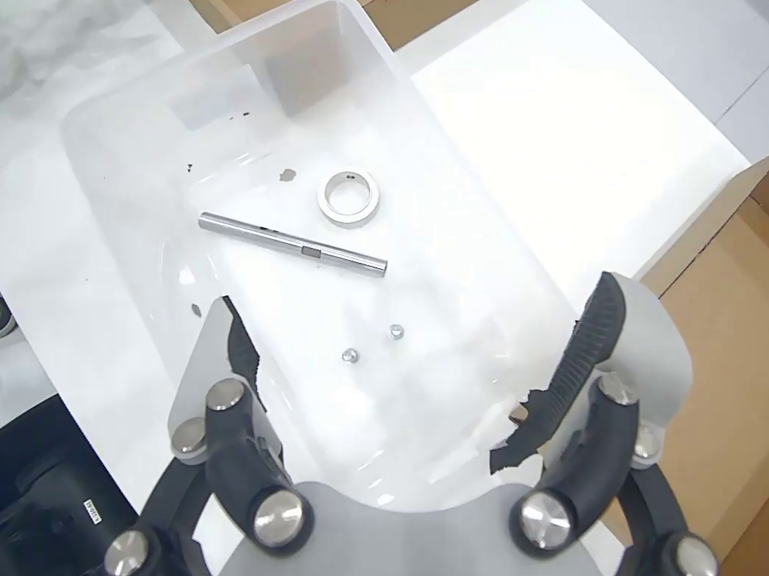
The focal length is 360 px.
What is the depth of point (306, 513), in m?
0.056
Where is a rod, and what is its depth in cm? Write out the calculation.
Location: (293, 242)
Endpoints: (199, 219), (386, 270)
Apparent size = sqrt((386 - 199)^2 + (270 - 219)^2) = 194 px
True size ≈ 15.4 cm
Distance from the camera = focal length * true size / apparent size = 360 * 15.4 / 194 = 28.6 cm
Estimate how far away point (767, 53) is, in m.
1.143
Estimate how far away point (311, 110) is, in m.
0.304
